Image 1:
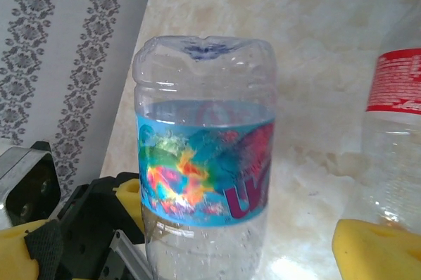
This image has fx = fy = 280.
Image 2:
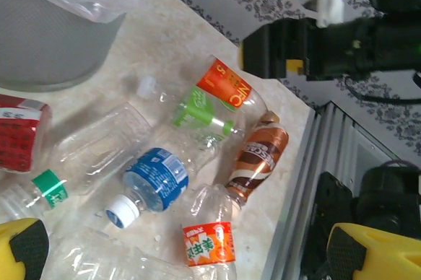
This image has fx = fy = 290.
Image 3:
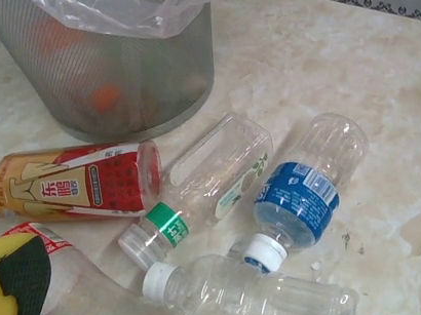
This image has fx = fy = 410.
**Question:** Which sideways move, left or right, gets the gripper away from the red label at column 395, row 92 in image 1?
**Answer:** left

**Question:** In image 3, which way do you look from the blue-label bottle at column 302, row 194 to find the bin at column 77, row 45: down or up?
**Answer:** up

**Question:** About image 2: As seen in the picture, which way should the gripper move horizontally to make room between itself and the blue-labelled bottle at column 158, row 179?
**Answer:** right

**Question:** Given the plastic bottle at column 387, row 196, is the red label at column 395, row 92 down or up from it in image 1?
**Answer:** up

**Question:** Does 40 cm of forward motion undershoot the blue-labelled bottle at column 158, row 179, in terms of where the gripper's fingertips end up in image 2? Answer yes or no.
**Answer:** No

